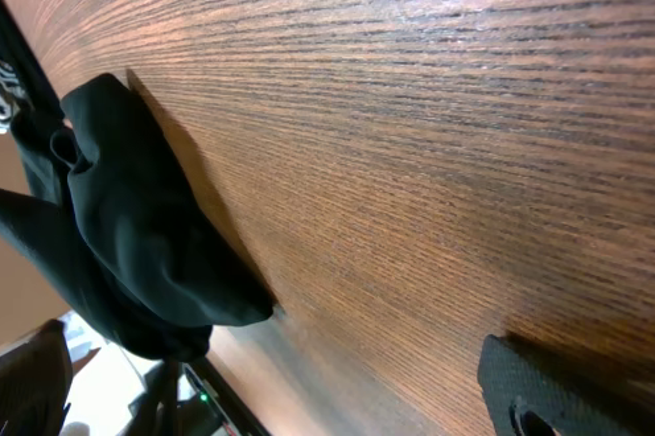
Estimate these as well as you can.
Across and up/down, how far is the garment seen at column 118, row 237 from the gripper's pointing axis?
8.2 cm to the left, then 3.3 cm down.
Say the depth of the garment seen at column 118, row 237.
20.8 cm.
